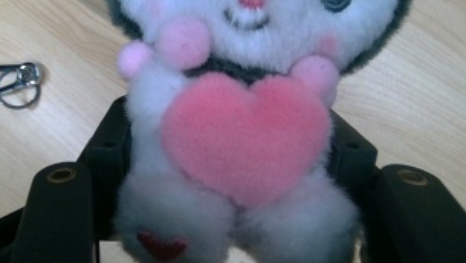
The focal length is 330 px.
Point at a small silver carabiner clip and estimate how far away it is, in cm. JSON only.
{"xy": [26, 72], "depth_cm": 24.3}
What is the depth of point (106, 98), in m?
0.248
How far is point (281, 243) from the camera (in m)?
0.067
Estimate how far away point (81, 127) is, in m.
0.249
